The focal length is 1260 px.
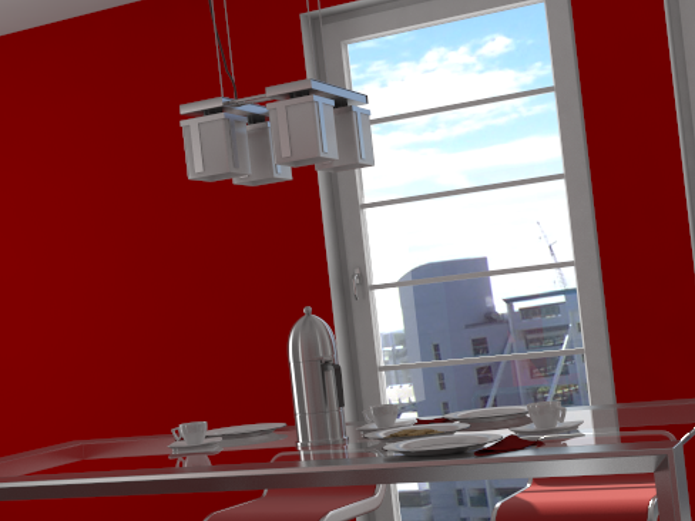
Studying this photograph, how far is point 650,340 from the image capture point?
429 centimetres

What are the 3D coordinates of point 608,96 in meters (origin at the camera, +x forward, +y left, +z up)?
(4.34, -0.87, 0.55)

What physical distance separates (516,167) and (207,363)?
1415 millimetres

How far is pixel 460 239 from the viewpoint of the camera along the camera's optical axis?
184 inches

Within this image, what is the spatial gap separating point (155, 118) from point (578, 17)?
1693 millimetres

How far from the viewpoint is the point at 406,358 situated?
187 inches

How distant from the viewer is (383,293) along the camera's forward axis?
15.7 ft

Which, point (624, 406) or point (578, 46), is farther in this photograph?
point (578, 46)

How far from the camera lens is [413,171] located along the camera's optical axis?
15.6ft

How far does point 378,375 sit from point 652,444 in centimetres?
276

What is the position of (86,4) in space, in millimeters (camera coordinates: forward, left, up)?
(5020, 1042, 1019)

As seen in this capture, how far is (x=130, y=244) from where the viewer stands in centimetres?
508

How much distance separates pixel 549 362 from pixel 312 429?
2.12m

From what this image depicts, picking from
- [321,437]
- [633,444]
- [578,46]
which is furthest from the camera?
[578,46]

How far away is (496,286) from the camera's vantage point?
182 inches

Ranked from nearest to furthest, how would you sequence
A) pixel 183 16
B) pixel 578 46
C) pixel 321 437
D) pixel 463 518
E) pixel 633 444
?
pixel 633 444
pixel 321 437
pixel 578 46
pixel 463 518
pixel 183 16

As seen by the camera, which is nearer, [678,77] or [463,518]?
[678,77]

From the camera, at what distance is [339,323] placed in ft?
15.7

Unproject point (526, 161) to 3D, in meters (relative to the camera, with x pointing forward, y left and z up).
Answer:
(4.58, -0.63, 0.35)

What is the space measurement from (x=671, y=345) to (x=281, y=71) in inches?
68.7

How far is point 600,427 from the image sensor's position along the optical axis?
237 cm

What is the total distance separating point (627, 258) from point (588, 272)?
0.63 ft
